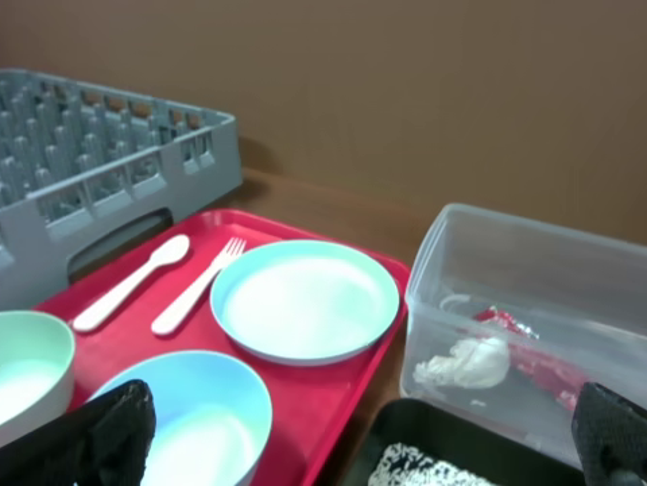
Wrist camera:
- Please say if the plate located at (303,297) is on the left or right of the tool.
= left
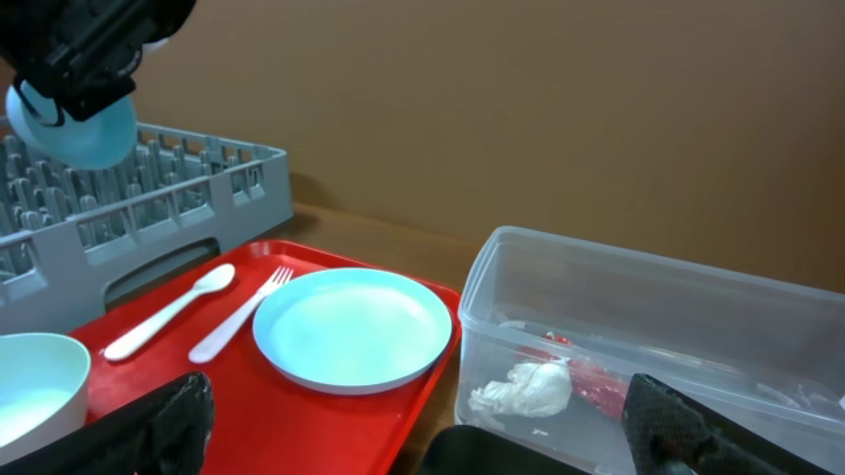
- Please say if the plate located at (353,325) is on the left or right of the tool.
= left
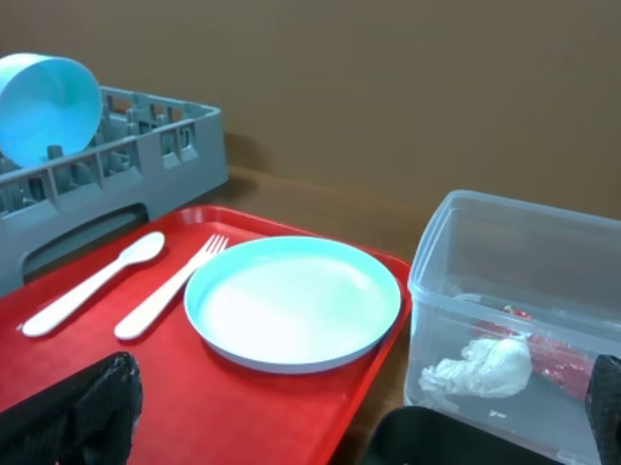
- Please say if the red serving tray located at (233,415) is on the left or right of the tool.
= left
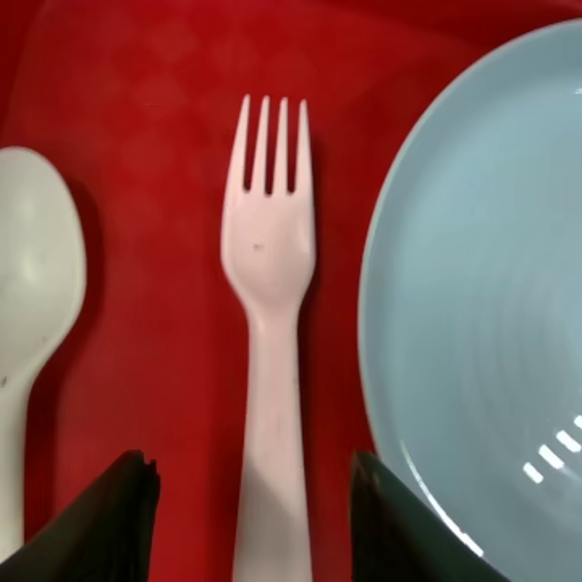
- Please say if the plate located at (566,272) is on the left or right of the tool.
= right
